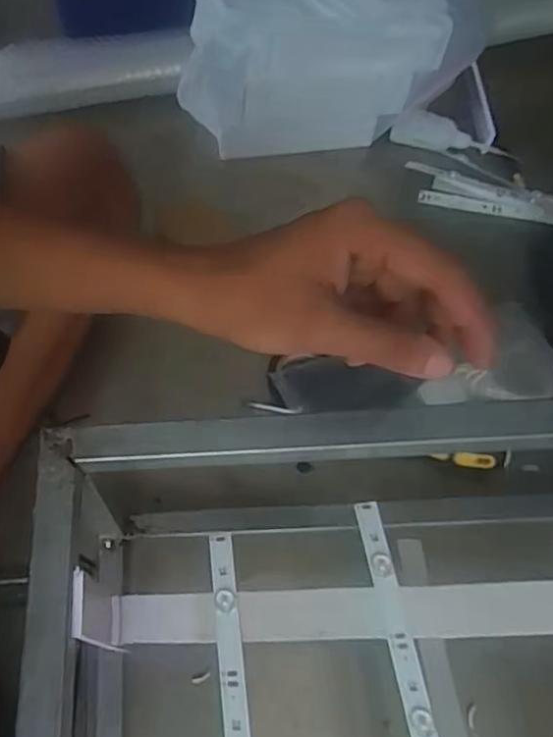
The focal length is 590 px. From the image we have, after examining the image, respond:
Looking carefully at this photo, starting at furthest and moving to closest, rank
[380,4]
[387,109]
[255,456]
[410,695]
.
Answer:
[387,109], [380,4], [410,695], [255,456]

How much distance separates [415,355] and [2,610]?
366 mm

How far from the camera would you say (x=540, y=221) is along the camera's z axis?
2.059 ft

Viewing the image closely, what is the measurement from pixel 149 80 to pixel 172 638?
586 millimetres

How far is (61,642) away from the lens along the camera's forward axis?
0.846 feet

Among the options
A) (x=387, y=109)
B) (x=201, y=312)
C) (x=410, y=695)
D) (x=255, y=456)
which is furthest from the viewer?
(x=387, y=109)

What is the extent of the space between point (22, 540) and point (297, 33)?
516 mm

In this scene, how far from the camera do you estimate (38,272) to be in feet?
0.891

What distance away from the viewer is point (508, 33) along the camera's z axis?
701 millimetres

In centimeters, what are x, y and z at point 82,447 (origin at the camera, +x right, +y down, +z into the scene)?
(-10.2, 3.9, 28.9)

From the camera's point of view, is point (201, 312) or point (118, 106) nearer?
point (201, 312)

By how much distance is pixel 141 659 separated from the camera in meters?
0.434

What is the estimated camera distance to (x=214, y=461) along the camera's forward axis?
0.984 ft

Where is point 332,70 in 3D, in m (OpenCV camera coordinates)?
(0.047, -0.299, 0.590)

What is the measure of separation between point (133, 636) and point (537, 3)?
28.98 inches

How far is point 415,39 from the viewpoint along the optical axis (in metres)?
0.573

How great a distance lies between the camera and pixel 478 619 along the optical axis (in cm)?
36.9

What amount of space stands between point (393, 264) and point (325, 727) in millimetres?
337

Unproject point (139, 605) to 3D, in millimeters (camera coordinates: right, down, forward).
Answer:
(-86, 139, 353)

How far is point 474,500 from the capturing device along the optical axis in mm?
490

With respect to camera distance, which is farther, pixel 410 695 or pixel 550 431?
pixel 410 695

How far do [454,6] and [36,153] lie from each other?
0.457 m

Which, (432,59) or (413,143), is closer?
(432,59)
